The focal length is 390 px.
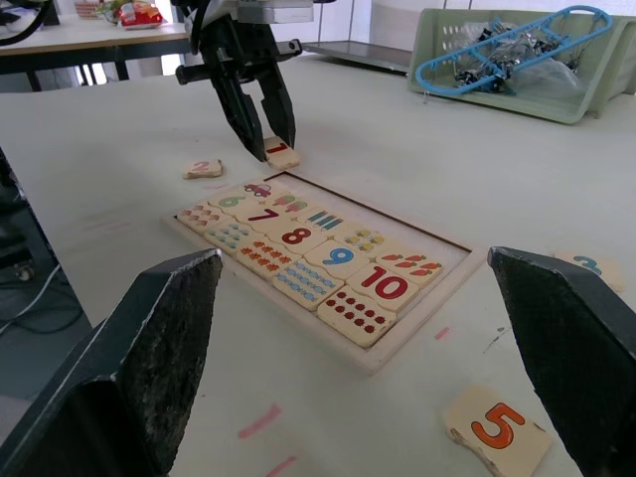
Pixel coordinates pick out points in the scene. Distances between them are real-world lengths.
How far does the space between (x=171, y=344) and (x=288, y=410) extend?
110mm

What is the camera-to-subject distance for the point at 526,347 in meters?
0.085

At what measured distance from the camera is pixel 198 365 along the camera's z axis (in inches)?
3.31

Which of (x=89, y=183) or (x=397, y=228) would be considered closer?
(x=397, y=228)

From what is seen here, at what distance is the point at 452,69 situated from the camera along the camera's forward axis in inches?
23.11

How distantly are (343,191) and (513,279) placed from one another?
9.60 inches

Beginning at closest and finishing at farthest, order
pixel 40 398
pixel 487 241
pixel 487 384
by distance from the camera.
1. pixel 40 398
2. pixel 487 384
3. pixel 487 241

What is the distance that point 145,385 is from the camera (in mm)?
62

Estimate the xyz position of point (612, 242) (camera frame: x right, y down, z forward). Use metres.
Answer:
(0.203, 0.005, 0.262)

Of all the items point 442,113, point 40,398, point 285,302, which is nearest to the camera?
point 40,398

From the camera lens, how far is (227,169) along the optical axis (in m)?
0.372

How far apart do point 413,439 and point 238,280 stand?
0.426 feet

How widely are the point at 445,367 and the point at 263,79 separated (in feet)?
0.946

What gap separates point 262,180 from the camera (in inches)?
13.30

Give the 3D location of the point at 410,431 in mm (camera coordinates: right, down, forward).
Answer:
(38, 80, 157)

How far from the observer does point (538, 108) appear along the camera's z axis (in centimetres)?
48.6

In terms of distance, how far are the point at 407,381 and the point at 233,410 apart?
79 mm

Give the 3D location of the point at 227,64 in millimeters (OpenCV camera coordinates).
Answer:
(-73, -139, 314)

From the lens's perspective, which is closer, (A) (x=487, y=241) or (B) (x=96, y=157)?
(A) (x=487, y=241)

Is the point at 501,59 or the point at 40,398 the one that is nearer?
the point at 40,398

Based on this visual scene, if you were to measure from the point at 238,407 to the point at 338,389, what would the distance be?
0.044 m

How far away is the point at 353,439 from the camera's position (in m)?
0.155

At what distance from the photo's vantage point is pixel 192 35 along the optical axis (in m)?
0.317
